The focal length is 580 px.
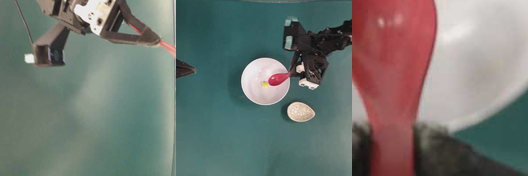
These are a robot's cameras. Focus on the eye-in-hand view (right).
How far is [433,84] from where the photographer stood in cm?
25.4

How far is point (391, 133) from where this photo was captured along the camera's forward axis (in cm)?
16.3

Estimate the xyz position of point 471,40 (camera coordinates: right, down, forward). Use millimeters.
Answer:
(14, -22, 267)

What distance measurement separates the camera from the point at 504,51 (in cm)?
24.9

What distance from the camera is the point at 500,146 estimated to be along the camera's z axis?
0.935 ft

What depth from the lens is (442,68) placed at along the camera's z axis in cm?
26.1

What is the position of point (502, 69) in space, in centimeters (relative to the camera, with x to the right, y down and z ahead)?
(2.5, -0.7, 23.8)

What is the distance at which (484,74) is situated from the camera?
24.4 centimetres

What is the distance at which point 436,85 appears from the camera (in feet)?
0.828

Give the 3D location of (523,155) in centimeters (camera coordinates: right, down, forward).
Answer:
(4.1, 3.3, 28.3)

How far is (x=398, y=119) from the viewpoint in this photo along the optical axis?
0.166 m

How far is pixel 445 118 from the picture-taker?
0.226m
